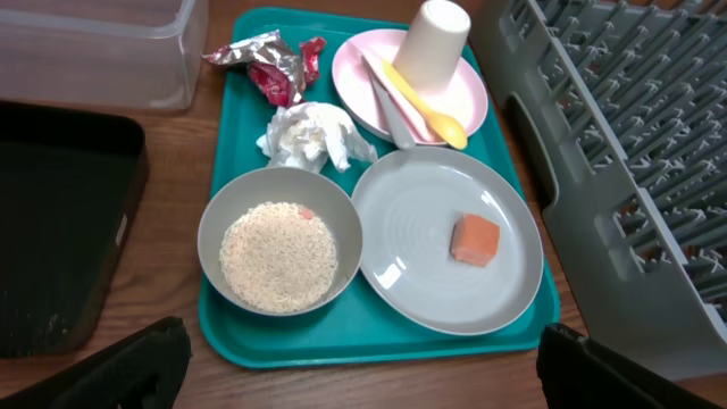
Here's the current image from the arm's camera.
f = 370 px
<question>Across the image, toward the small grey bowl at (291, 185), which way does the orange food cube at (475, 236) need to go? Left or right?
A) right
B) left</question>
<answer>B</answer>
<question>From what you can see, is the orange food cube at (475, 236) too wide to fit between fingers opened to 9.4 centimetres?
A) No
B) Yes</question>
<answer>A</answer>
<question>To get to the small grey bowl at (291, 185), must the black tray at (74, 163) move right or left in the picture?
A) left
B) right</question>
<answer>B</answer>
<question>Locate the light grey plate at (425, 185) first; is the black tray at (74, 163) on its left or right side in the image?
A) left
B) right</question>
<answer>A</answer>
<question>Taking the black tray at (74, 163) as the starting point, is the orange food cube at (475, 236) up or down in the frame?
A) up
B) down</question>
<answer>B</answer>
